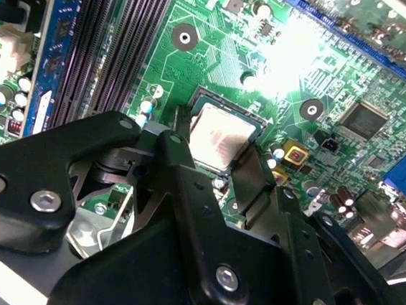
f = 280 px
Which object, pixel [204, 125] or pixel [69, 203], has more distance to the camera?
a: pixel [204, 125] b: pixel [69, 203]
a: pixel [204, 125]
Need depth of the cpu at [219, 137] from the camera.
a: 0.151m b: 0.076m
a: 0.151m
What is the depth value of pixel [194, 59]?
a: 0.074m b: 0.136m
b: 0.136m
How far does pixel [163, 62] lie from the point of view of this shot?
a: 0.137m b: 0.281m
a: 0.137m
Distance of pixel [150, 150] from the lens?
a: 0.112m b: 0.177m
a: 0.112m
